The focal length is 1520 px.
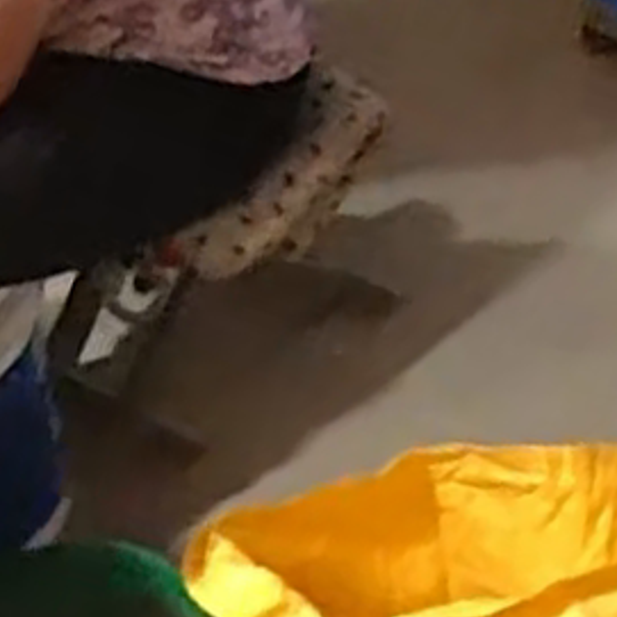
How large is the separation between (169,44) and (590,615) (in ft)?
2.006

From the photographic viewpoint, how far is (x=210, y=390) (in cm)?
148.3

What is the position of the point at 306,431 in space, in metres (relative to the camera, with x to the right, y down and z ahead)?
(-0.002, 0.123, 1.529)

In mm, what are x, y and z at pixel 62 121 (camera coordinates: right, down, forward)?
(-171, -131, 1089)

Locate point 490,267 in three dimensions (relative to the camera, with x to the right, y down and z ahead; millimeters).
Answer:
(201, -45, 1665)

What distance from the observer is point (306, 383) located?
151.8cm

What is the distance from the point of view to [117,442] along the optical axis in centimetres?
148.4

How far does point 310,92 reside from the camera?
4.160ft

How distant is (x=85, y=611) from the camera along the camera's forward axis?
43.79 inches

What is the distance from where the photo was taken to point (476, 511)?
82.8 cm

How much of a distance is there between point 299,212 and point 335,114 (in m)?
0.090

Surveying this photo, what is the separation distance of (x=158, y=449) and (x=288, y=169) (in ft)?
1.186

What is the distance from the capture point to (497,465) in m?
0.815

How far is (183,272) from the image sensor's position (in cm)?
126.3

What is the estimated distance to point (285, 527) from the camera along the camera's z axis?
81.6 cm
